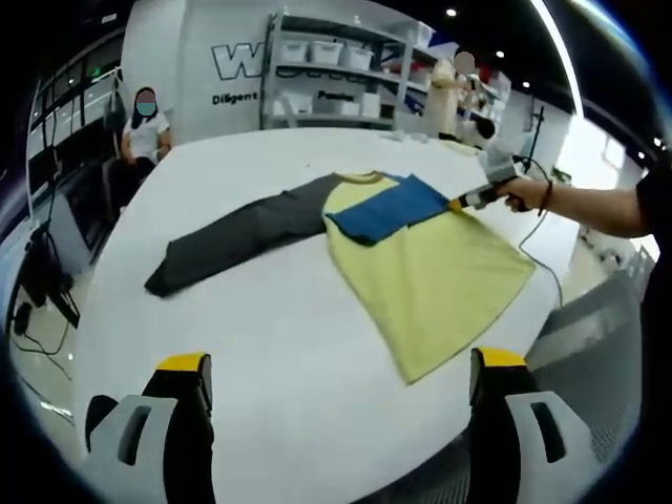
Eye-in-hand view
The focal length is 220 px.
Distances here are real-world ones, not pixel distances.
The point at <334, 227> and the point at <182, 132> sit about 257.6 cm from each other.
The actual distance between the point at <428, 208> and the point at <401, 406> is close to 36.7 cm.
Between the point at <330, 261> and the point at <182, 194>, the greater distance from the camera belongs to the point at <182, 194>.
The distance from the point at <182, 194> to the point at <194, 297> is 30.0 cm.
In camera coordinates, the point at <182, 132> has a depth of 173.1 cm.
